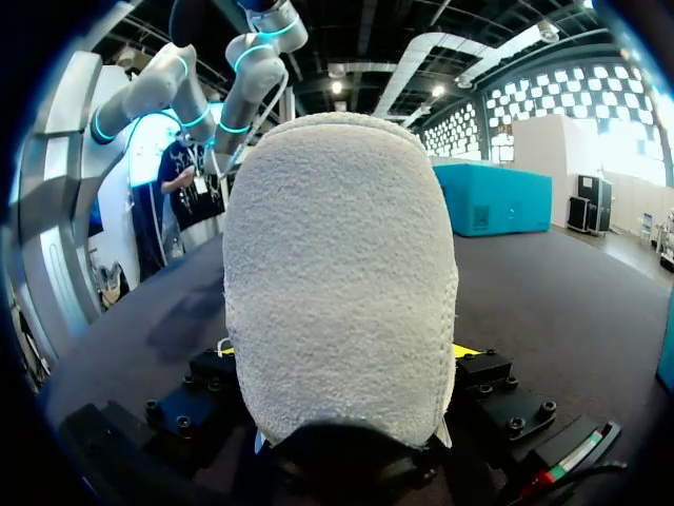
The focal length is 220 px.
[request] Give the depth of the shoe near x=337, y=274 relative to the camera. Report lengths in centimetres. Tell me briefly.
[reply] 4.9 centimeters from the camera.
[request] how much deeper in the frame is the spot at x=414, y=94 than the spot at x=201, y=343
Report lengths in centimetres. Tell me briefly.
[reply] Roughly 514.2 centimeters.
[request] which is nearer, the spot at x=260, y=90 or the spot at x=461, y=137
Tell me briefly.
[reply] The spot at x=260, y=90 is closest.
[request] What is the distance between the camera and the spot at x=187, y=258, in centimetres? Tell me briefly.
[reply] Depth: 40.3 centimeters.
